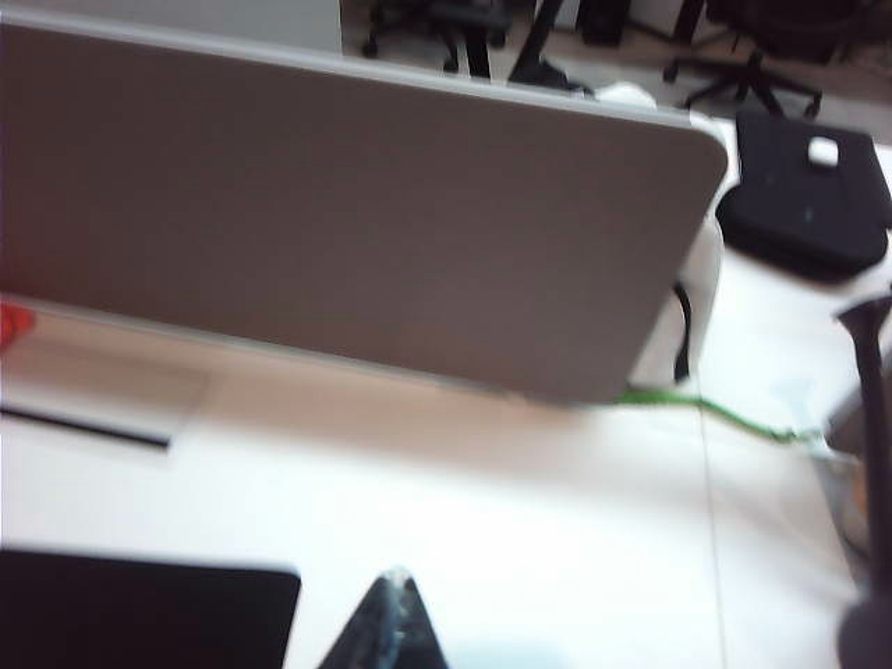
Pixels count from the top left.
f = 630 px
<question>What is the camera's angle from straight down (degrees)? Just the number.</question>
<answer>42</answer>
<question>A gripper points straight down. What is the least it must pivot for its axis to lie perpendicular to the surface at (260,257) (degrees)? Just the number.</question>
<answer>88</answer>
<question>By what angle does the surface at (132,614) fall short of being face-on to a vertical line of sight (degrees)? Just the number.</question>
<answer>0</answer>
